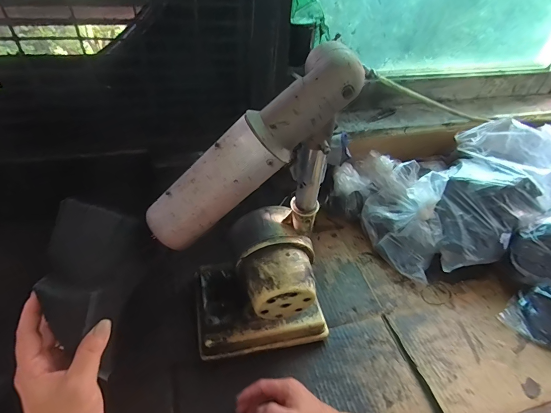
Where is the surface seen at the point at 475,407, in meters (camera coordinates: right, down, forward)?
(0.306, 0.308, 0.520)

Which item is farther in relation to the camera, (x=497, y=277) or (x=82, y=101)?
(x=497, y=277)

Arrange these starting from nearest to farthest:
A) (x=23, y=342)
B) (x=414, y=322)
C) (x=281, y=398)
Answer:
(x=23, y=342), (x=281, y=398), (x=414, y=322)

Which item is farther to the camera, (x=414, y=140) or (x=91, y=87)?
(x=414, y=140)

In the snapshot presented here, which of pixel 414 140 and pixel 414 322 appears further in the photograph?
pixel 414 140

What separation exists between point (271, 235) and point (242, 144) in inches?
7.44

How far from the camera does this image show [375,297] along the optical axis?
0.656m

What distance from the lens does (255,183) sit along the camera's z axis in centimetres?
33.4

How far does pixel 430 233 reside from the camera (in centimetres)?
67.9

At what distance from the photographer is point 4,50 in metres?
0.470

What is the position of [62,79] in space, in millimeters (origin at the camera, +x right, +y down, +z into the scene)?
(-346, -206, 522)

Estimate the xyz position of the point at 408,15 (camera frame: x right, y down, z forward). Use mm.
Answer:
(293, -423, 745)

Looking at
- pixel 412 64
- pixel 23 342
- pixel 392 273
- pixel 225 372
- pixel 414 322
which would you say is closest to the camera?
pixel 23 342

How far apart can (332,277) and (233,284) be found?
0.724 ft

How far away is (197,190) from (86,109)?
1.205 feet

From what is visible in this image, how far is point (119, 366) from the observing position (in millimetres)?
501

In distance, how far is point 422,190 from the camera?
66.7cm

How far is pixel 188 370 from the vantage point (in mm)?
531

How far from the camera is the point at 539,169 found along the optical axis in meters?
0.703

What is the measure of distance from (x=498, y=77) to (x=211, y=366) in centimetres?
99.0

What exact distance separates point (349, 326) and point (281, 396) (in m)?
0.203

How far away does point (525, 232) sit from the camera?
0.653 metres

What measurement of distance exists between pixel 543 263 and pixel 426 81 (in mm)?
511
